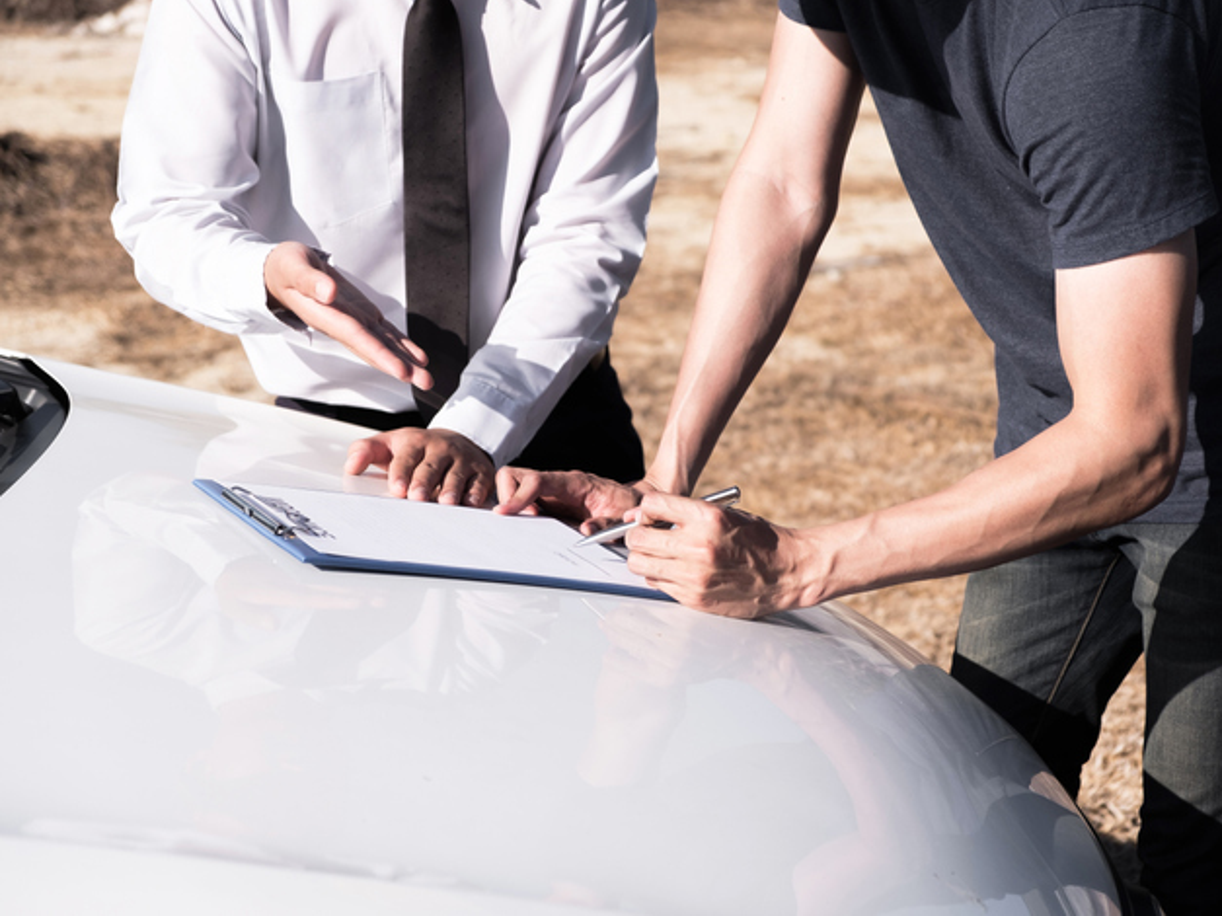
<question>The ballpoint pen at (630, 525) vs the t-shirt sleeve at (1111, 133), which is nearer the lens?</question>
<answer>The t-shirt sleeve.</answer>
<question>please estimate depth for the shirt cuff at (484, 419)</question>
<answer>Around 191 cm.</answer>
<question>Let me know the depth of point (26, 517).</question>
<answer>Around 144 cm.</answer>
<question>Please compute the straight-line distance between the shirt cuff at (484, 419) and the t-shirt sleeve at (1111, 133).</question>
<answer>Around 75 cm.</answer>
